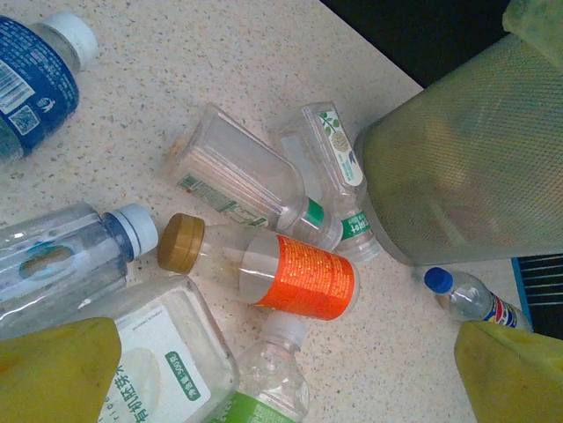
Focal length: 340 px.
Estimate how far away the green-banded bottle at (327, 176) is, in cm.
32.7
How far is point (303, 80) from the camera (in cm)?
42.0
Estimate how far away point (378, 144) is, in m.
0.41
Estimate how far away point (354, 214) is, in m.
0.33
